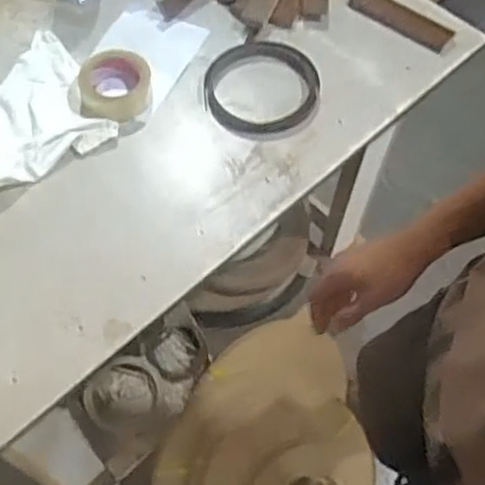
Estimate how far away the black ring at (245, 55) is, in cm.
100.0
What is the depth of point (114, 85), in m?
0.961
